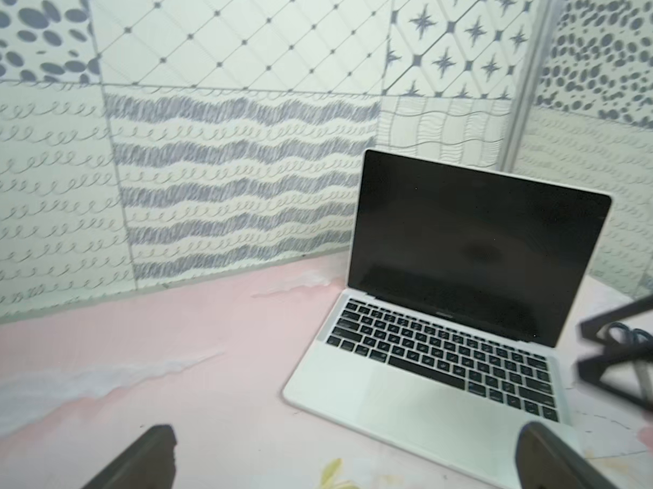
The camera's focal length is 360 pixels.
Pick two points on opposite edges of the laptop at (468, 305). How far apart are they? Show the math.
Real size ≈ 31.6 cm
Edges: (417, 455), (514, 175)
Apparent size = √((514 − 417)² + (455 − 175)²) = 296 px
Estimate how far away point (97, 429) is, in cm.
35.1
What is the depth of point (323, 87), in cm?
58.1
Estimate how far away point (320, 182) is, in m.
0.648
